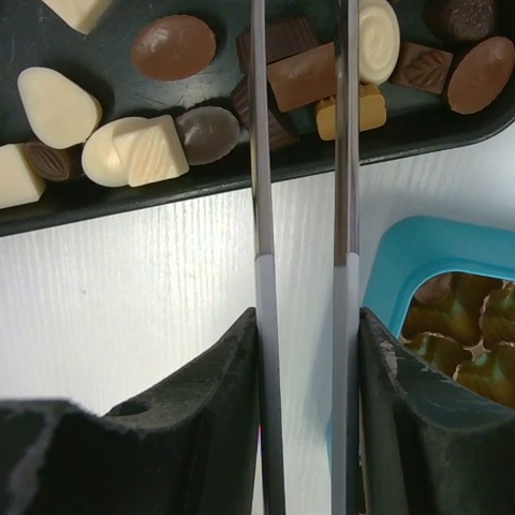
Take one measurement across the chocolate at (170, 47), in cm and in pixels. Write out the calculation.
True span ≈ 3.5 cm
Endpoints: (132, 53), (215, 42)
Apparent span = √((215 − 132)² + (53 − 42)²) = 84 px
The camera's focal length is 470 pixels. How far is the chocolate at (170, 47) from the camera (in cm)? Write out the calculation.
Distance = focal length × true span ÷ apparent span = 470 × 3.5 ÷ 84 = 19.6 cm
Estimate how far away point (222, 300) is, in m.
0.267
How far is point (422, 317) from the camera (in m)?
0.250
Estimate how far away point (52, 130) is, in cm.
20.3
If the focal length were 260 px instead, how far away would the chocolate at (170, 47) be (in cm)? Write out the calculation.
Distance = focal length × true span ÷ apparent span = 260 × 3.5 ÷ 84 = 10.8 cm
